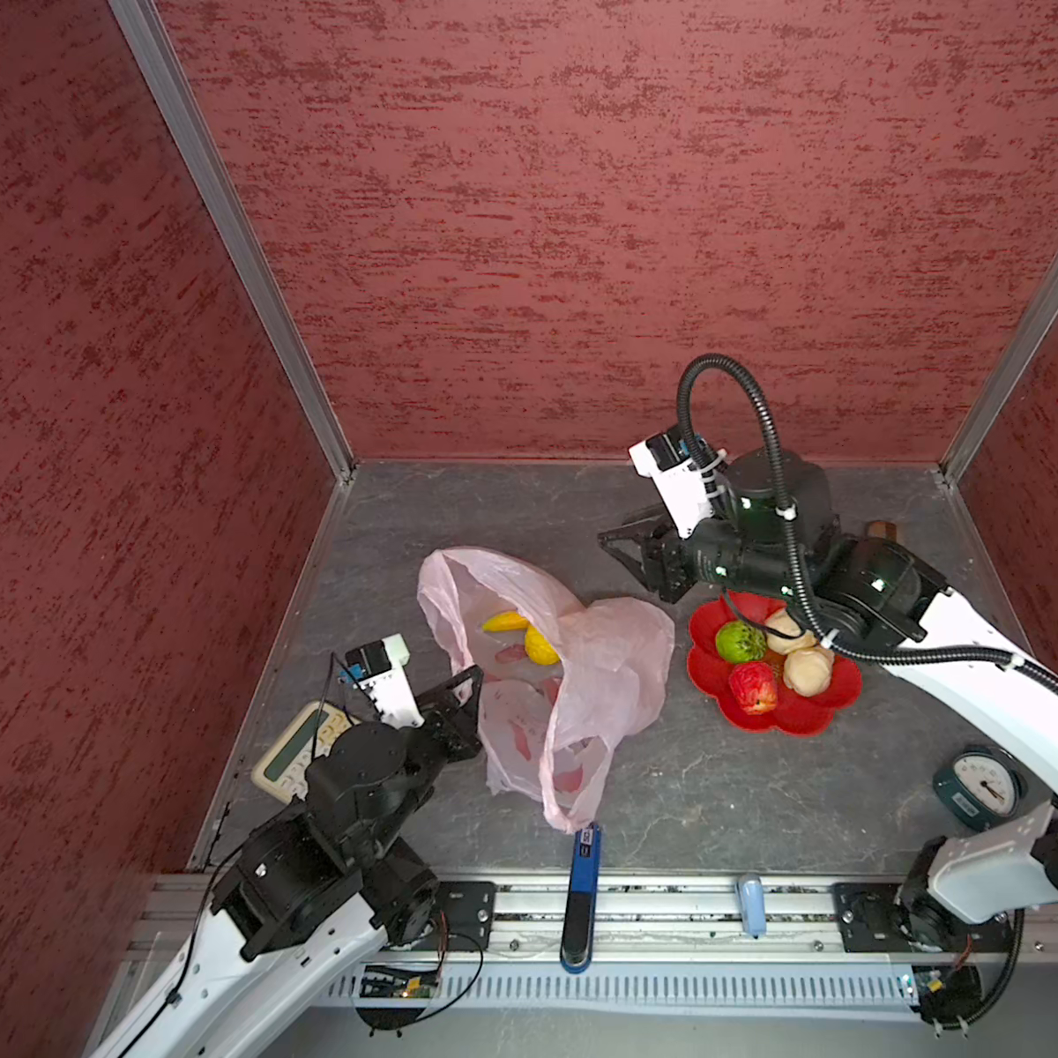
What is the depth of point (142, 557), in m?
0.748
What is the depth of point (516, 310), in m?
1.013
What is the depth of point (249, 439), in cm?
97.0
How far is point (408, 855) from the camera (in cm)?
68.2
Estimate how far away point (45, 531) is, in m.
0.622
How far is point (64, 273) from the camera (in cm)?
64.5
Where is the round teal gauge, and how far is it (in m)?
(974, 793), 0.802 m
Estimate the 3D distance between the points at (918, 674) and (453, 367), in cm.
89.8
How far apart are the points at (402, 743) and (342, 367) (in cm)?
80.6
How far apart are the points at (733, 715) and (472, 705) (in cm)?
39.2
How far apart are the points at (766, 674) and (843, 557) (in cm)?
44.4
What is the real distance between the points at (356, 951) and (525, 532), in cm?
67.4
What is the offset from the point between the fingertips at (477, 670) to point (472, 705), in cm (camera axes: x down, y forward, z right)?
2.9, -3.7, 0.3
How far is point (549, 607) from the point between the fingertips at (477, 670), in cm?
11.0
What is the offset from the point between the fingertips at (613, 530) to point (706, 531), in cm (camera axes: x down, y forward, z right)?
0.0, -8.7, 8.2
